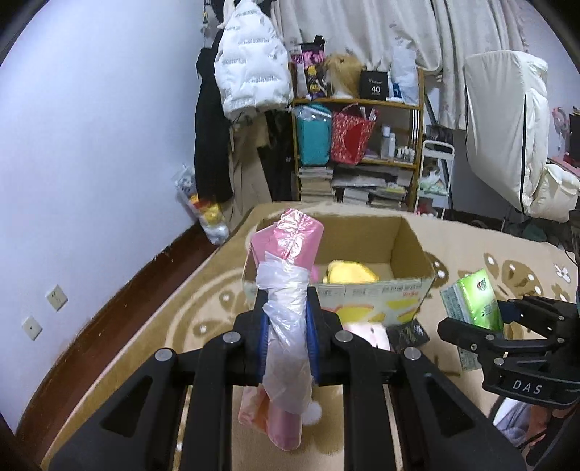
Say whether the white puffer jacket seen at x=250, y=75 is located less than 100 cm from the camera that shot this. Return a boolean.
true
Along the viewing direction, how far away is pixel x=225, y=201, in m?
1.168
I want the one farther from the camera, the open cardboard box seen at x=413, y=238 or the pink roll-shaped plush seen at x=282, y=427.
open cardboard box
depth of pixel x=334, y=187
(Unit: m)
1.236
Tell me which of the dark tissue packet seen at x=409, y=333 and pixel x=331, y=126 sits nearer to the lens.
dark tissue packet seen at x=409, y=333
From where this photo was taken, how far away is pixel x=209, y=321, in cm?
34.3
